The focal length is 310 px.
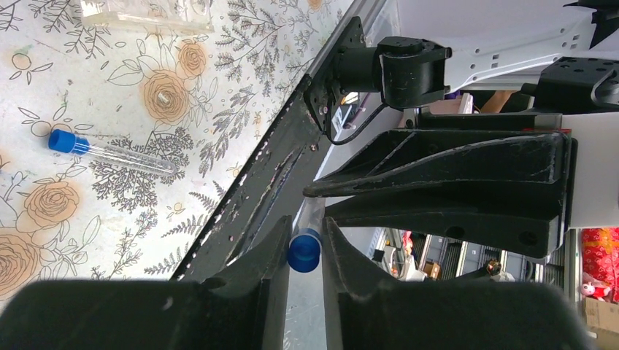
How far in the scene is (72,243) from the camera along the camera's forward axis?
0.203 m

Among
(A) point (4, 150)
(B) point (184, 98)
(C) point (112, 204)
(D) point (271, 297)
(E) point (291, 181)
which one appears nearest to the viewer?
(D) point (271, 297)

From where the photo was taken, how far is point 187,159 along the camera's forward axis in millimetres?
271

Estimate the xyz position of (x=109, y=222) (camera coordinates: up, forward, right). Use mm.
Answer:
(-32, 221, -143)

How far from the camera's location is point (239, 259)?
0.299 feet

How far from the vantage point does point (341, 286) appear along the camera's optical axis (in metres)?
0.066

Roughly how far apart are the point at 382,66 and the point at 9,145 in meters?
0.374

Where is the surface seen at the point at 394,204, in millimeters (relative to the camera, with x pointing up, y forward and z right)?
(-15, 178, 47)

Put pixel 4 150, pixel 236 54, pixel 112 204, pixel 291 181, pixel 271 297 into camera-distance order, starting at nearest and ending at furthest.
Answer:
pixel 271 297 → pixel 4 150 → pixel 112 204 → pixel 236 54 → pixel 291 181

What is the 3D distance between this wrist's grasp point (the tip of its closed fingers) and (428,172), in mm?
68

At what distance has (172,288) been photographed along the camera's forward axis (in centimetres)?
3.3

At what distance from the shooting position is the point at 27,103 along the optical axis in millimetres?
174

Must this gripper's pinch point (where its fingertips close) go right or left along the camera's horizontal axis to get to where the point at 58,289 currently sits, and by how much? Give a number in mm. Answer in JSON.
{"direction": "left", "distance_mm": 24}

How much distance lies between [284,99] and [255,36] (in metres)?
0.081

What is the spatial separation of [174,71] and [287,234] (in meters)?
0.195

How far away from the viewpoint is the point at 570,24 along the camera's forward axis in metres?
0.375

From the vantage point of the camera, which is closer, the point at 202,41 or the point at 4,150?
the point at 4,150

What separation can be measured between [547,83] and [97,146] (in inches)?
13.20

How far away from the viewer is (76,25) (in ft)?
0.615

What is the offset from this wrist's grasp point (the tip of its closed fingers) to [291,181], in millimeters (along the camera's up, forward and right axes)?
(15, 264, -23)

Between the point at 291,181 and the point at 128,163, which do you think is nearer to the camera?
the point at 128,163

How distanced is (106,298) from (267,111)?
0.336 m

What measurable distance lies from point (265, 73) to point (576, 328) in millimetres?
347

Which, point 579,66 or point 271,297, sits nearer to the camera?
point 271,297

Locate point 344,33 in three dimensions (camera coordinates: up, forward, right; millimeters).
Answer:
(221, 474, 50)

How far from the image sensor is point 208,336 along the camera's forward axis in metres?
0.039

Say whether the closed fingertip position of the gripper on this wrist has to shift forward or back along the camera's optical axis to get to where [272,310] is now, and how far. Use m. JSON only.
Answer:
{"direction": "back", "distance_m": 0.073}
